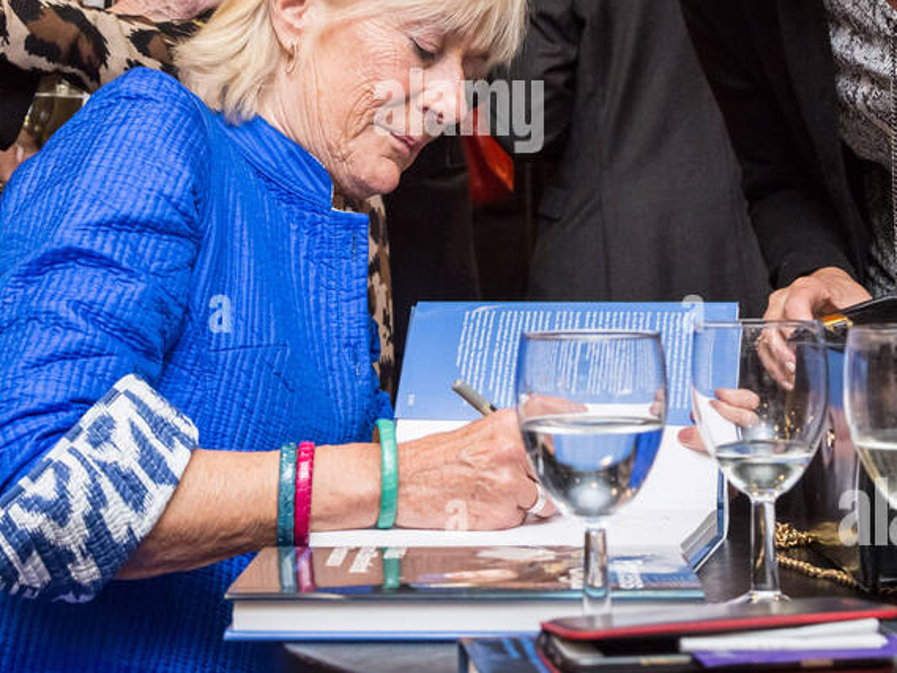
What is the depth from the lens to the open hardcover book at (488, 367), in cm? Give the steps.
Opposite edges: (396, 423), (690, 423)
Real size parallel to the image plane ≈ 22.9 cm
Size in the image = 690 − 396 = 294 px
Focal length ≈ 1640 px
Depth = focal length × real size ÷ size in the image = 1640 × 22.9 ÷ 294 = 127.7 cm
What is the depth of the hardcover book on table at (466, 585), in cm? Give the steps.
Opposite edges: (227, 594), (699, 585)
Real size parallel to the image plane ≈ 26.7 cm
Size in the image = √((699 − 227)² + (594 − 585)²) = 472 px
Depth = focal length × real size ÷ size in the image = 1640 × 26.7 ÷ 472 = 92.8 cm
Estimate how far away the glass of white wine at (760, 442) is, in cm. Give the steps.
Opposite edges: (760, 321), (760, 596)
Real size parallel to the image plane ≈ 16.2 cm
Size in the image = 596 − 321 = 275 px
Depth = focal length × real size ÷ size in the image = 1640 × 16.2 ÷ 275 = 96.6 cm
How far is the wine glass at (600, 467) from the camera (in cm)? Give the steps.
Opposite edges: (591, 328), (591, 602)
Real size parallel to the image plane ≈ 15.1 cm
Size in the image = 602 − 328 = 274 px
Depth = focal length × real size ÷ size in the image = 1640 × 15.1 ÷ 274 = 90.4 cm
